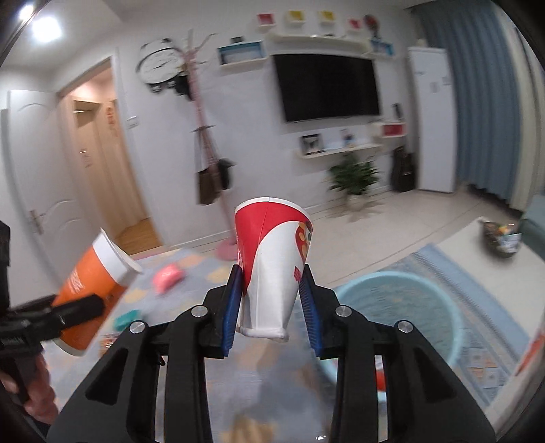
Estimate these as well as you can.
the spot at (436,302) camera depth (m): 0.29
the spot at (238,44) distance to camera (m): 1.21
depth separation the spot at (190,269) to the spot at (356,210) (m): 1.53
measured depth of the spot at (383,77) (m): 1.61
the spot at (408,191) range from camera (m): 2.07
